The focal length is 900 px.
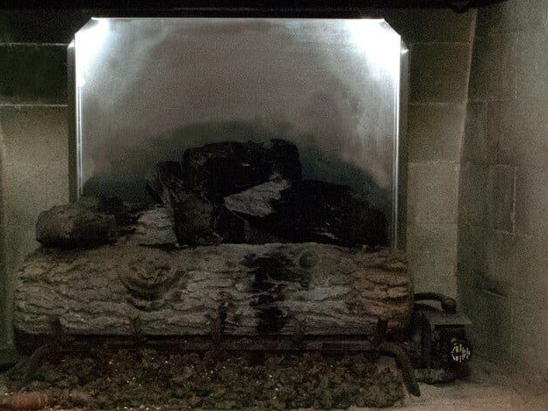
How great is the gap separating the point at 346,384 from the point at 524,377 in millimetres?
666

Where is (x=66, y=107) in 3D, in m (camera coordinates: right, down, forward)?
(-0.79, -0.37, 3.39)

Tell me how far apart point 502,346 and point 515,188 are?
22.2 inches

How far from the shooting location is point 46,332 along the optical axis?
9.56ft

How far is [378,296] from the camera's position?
9.52 ft

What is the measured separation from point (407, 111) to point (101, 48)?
1.17 meters

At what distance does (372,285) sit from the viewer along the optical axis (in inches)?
115

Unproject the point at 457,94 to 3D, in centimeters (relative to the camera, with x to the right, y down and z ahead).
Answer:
(69, -42, 344)

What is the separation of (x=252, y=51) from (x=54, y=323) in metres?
1.20

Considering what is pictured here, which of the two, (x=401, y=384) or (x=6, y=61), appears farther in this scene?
(x=6, y=61)

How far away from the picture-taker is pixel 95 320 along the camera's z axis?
289 cm

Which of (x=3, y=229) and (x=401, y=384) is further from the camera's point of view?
(x=3, y=229)

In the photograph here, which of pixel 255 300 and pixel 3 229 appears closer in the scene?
pixel 255 300

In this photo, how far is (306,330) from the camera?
2.90 m

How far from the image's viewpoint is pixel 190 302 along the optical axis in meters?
2.88

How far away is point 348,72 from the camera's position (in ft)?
10.8

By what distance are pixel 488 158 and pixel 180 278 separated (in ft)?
3.89

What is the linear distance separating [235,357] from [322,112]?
3.13 feet

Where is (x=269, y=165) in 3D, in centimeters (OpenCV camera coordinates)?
(-2, -14, 318)

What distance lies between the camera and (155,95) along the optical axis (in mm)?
3246

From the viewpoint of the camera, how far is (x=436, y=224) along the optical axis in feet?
11.5
